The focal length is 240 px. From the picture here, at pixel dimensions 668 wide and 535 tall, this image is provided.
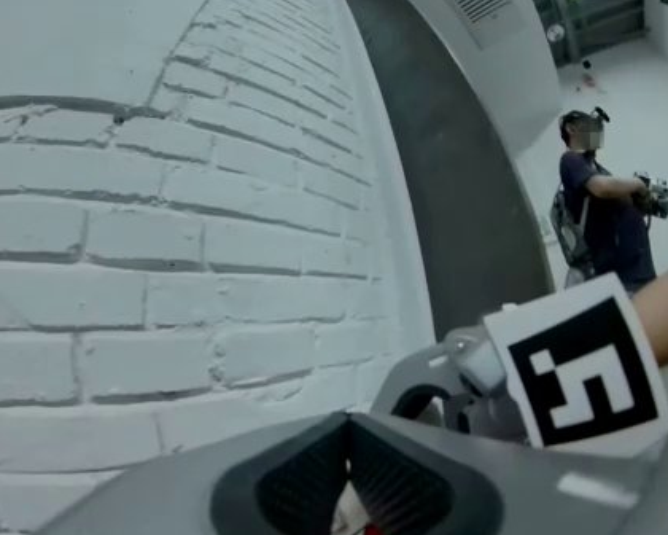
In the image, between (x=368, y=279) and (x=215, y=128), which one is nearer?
(x=215, y=128)

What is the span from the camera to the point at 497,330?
94mm

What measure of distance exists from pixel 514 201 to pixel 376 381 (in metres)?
0.35

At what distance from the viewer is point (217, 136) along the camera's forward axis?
0.28m

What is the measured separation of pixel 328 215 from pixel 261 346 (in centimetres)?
21.6

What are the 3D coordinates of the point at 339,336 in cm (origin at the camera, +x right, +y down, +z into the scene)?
(0.8, 9.4, 31.7)

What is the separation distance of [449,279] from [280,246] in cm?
28.7

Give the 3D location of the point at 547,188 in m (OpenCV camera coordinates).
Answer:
(2.292, -0.917, 2.045)

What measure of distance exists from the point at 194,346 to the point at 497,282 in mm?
410

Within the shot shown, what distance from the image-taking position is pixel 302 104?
0.40m

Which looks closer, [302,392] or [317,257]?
[302,392]

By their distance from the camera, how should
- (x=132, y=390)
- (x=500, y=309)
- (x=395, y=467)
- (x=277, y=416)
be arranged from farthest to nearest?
(x=500, y=309), (x=277, y=416), (x=132, y=390), (x=395, y=467)

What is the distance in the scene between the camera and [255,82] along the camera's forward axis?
1.132 ft

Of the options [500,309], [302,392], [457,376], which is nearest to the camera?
[457,376]

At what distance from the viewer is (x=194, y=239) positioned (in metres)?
0.23

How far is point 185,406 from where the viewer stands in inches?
7.07

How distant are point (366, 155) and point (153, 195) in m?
0.40

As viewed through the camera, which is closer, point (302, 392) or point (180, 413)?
point (180, 413)

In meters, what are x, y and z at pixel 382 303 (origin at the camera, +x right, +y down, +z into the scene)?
(0.081, 0.059, 0.390)

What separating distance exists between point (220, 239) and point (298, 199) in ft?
0.43

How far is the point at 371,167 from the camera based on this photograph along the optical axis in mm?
477

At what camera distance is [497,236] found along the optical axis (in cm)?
33.5

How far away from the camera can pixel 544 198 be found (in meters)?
2.08
